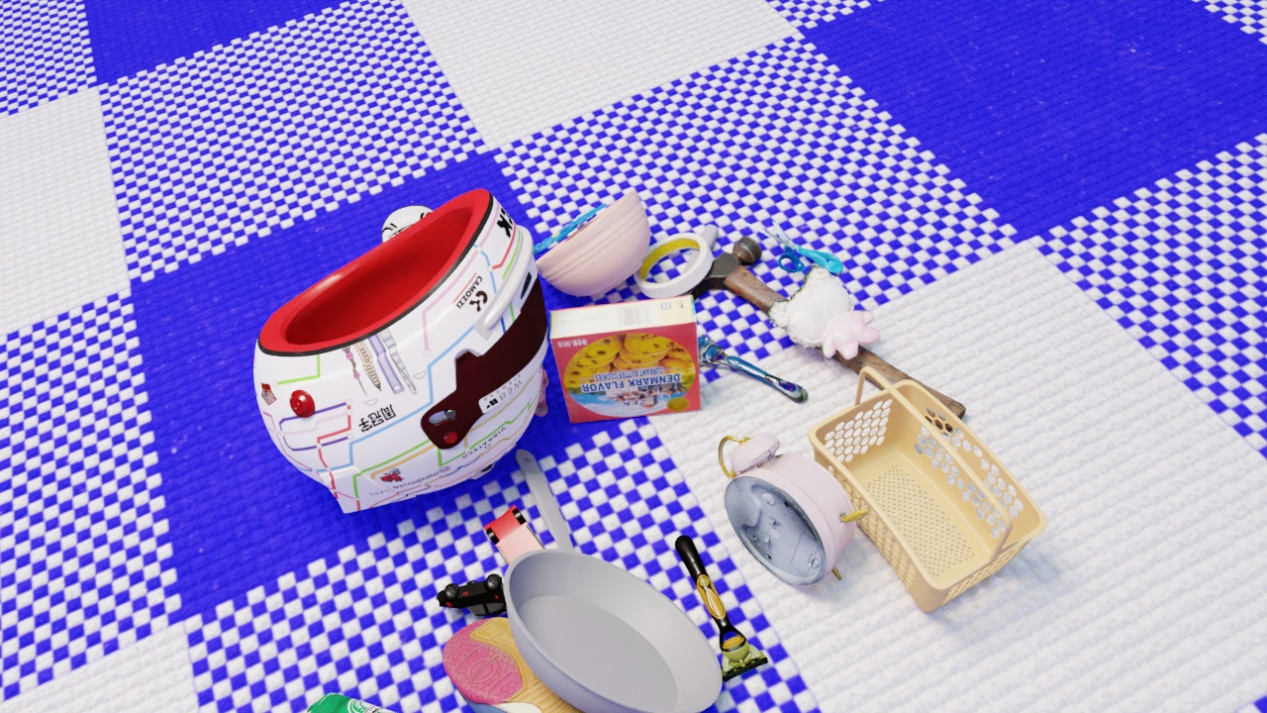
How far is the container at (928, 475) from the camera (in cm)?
80.1
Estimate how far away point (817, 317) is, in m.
0.944
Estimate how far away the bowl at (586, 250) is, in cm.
104.8
